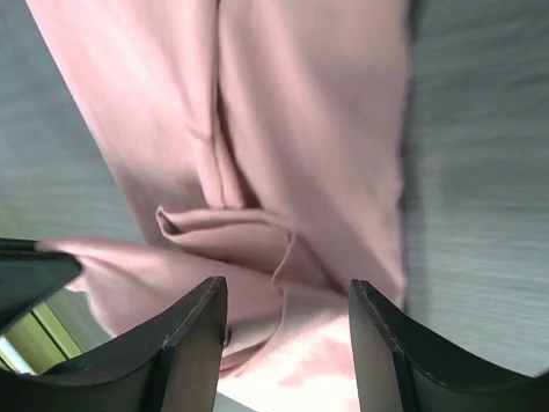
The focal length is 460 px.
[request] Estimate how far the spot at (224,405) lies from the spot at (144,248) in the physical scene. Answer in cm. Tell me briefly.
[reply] Looks like 25.1 cm.
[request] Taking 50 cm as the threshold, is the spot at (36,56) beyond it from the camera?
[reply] No
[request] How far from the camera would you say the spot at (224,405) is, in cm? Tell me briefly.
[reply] 41.3 cm.
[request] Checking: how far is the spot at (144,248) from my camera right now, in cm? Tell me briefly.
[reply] Close to 22.4 cm.
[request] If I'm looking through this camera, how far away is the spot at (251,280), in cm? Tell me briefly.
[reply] Roughly 19.5 cm.
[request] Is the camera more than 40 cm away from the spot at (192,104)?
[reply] No
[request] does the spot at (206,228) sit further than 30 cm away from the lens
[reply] No
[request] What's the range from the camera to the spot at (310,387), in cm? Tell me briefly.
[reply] It's roughly 21.9 cm from the lens.
